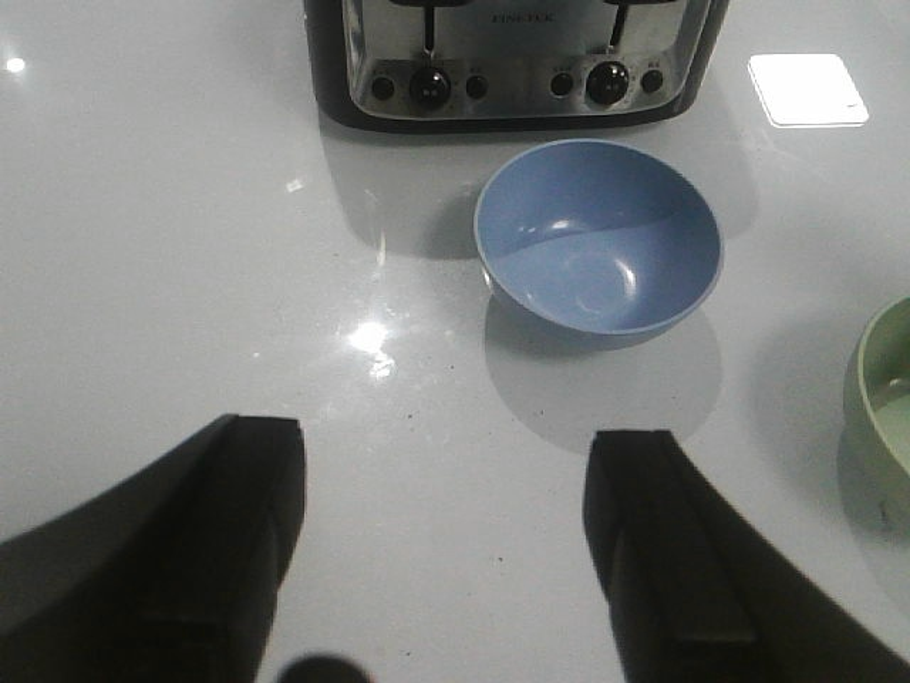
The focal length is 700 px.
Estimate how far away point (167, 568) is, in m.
0.082
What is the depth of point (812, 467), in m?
0.369
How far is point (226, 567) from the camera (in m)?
0.083
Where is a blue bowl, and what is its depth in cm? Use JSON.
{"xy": [599, 241], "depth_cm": 43.7}
